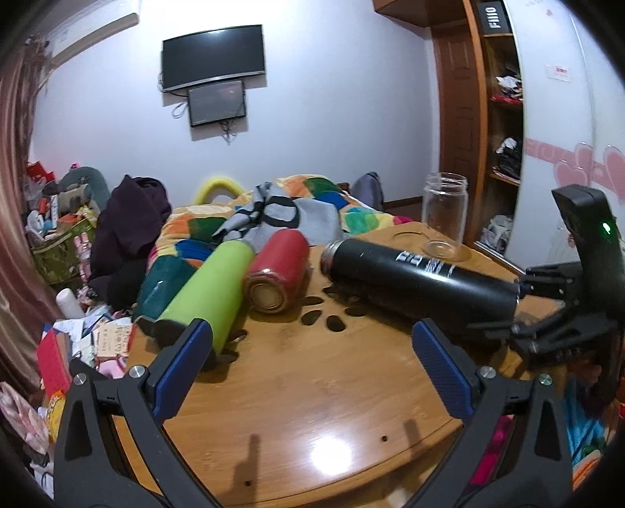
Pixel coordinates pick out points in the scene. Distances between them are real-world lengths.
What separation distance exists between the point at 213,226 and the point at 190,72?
4.235ft

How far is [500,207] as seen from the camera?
138.9cm

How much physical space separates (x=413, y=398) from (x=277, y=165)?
1.830 m

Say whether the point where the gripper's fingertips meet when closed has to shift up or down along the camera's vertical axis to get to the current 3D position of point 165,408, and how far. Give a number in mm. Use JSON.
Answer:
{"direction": "down", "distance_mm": 18}

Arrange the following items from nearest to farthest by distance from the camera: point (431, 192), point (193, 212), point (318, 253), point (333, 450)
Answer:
point (333, 450), point (431, 192), point (318, 253), point (193, 212)

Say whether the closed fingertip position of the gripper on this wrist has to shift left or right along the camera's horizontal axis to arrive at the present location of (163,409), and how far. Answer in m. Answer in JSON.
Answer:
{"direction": "left", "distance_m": 0.050}

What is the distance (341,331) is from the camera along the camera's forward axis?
0.227 m

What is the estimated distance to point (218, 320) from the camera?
7.79 inches

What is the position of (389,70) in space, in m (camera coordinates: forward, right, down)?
(1.665, 0.708, -1.687)

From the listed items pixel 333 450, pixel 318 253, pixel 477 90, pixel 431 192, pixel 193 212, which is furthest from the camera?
pixel 477 90

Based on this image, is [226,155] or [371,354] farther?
[226,155]

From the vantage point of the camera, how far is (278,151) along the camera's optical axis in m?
1.715

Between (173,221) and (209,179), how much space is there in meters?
0.978

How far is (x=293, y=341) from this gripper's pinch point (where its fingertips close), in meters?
0.106

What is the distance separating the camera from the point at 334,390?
168mm

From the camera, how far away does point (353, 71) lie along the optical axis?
1.588m

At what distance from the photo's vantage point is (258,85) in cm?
141.4

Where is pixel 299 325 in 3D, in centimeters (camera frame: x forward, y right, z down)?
(24.2, -1.4, 7.5)

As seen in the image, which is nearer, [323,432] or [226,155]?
[323,432]

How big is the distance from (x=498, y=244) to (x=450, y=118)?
1.443 metres

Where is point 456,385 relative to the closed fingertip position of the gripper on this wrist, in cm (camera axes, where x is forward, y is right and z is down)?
(-6.6, 5.1, 1.3)

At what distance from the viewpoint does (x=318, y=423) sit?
0.470ft

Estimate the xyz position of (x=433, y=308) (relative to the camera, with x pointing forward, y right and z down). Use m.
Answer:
(0.183, 0.102, 0.048)

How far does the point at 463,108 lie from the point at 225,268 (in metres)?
2.529

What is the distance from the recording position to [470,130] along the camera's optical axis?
66.97 inches

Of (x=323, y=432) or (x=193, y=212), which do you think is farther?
(x=193, y=212)

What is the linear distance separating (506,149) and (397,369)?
1.686 m
